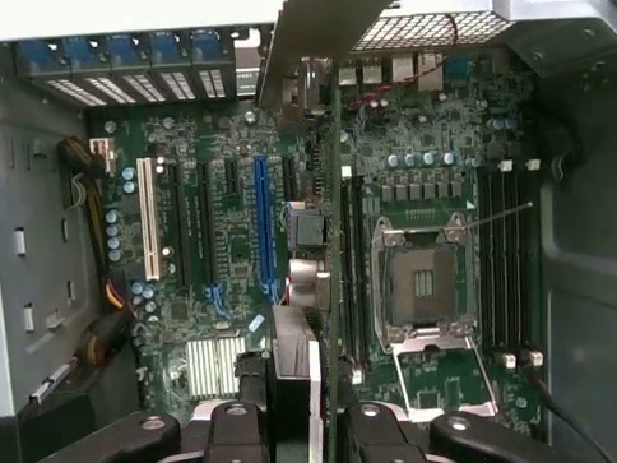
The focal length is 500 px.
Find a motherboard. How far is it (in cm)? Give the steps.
Location: (218, 190)
Opposite edges: (109, 250), (539, 243)
Size in pixels = sqrt((539 - 109)**2 + (250 - 243)**2) = 430 px
Real size ~ 31.9 cm
Depth = focal length * real size / size in pixels = 500 * 31.9 / 430 = 37.1 cm
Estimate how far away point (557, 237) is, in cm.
36.3
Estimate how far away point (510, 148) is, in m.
0.37
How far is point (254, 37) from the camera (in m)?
0.25
